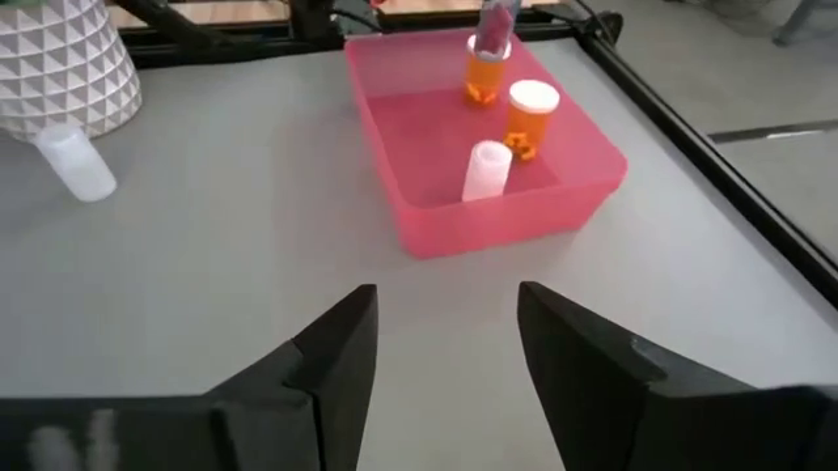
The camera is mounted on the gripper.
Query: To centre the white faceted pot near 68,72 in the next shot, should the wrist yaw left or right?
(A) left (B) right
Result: A
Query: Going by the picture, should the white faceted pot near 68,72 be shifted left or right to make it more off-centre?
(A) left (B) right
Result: A
